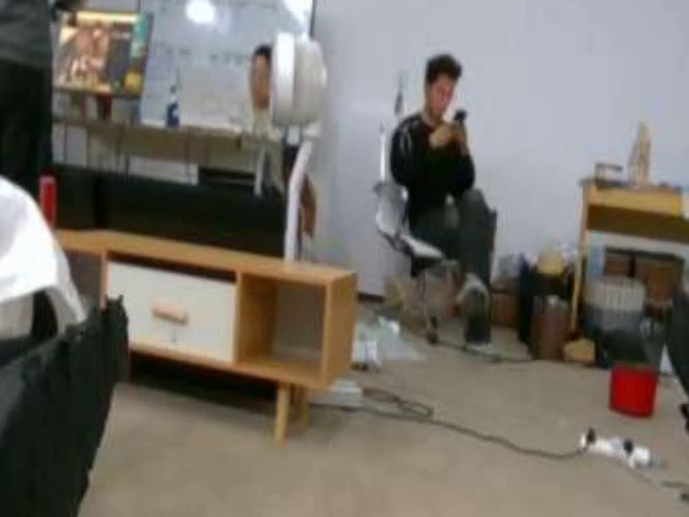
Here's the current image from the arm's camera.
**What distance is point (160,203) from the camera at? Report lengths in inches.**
~90.3 in

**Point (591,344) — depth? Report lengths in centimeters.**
~346.4 cm

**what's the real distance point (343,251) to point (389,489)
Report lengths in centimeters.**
~313.2 cm

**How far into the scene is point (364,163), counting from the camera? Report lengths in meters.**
~4.800 m

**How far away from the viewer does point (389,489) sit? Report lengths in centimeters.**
~171.1 cm

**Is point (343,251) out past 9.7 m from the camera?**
No

